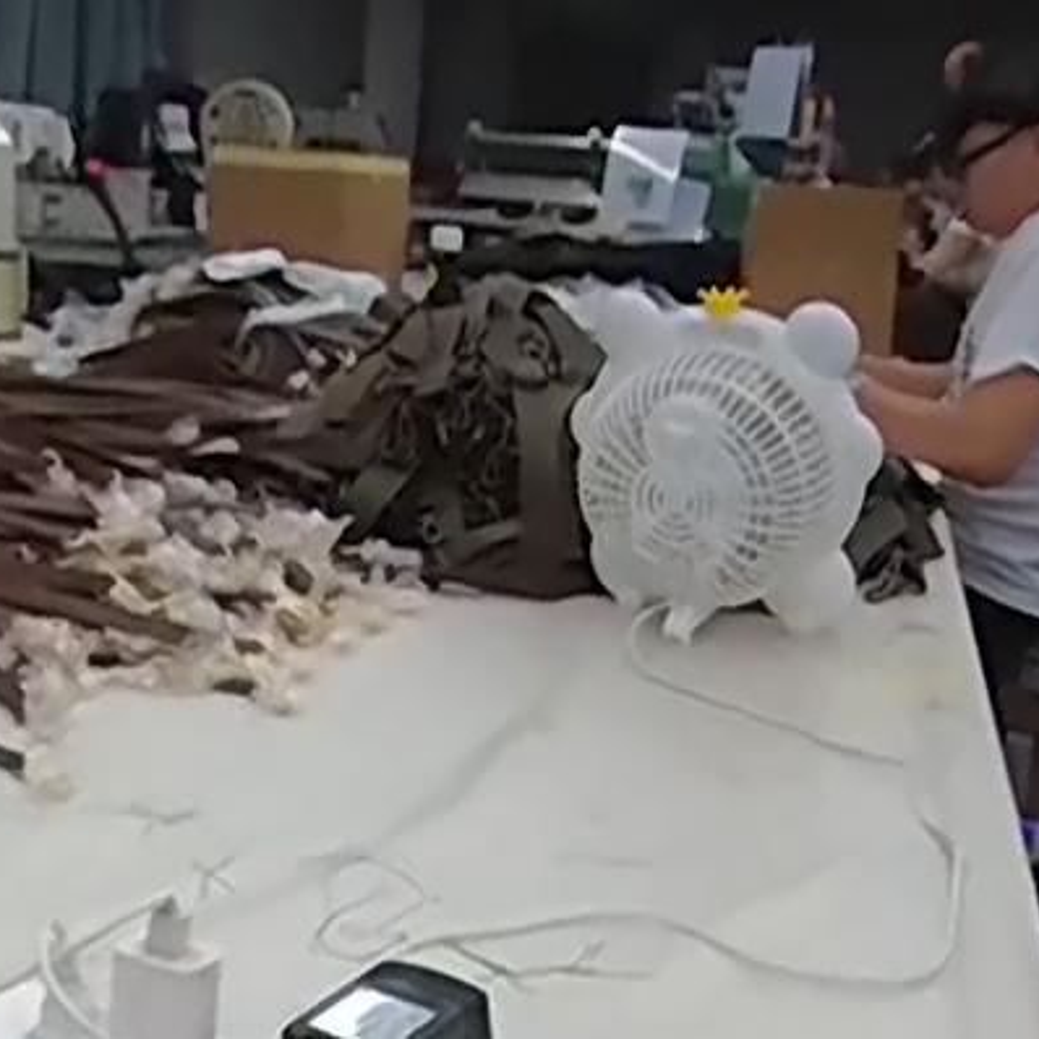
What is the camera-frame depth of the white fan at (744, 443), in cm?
126.0
